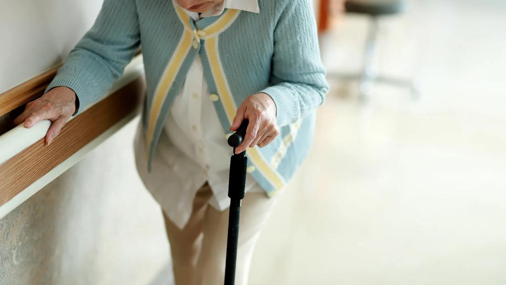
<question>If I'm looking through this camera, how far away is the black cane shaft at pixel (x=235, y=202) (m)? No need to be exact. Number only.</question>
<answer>2.25</answer>
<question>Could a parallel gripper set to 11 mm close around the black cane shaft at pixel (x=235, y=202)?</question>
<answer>Nope.</answer>
